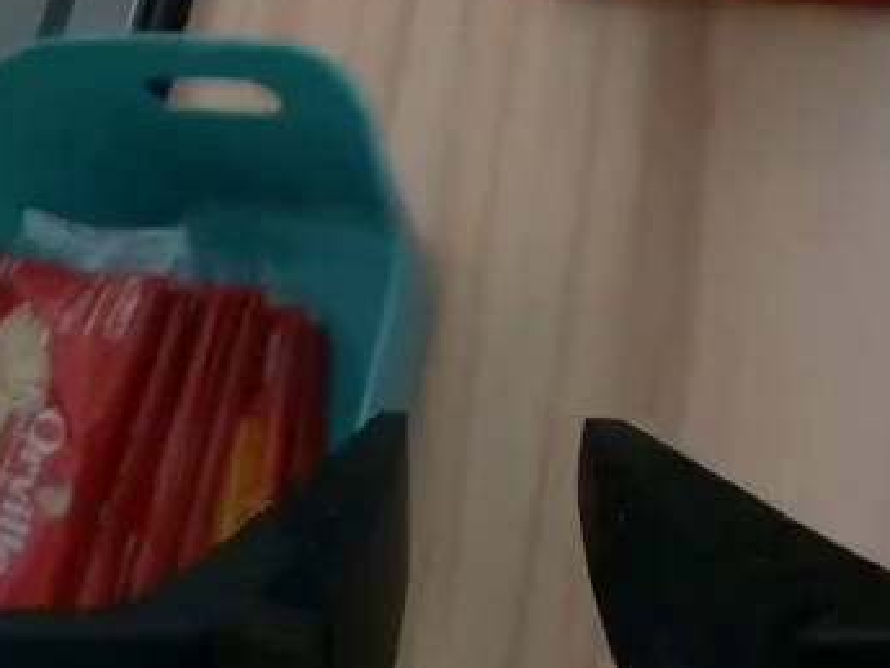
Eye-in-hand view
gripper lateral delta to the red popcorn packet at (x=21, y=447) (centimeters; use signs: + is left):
14.8
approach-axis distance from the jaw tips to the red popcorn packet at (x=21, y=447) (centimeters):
15.0
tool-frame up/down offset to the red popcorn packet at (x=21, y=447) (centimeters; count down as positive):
8.2
